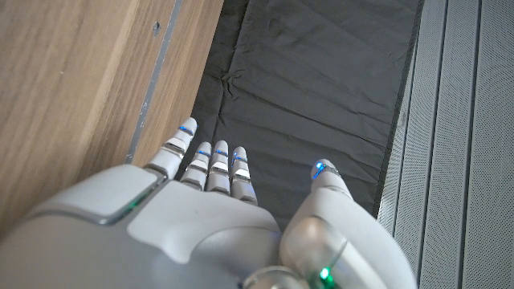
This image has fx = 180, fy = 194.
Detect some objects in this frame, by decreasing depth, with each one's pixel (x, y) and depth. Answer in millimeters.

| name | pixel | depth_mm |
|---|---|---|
| grey perforated metal panel | [386, 215] | 1485 |
| grey perforated metal panel | [415, 173] | 1339 |
| grey perforated metal panel | [441, 262] | 1089 |
| black fabric sheet | [295, 84] | 699 |

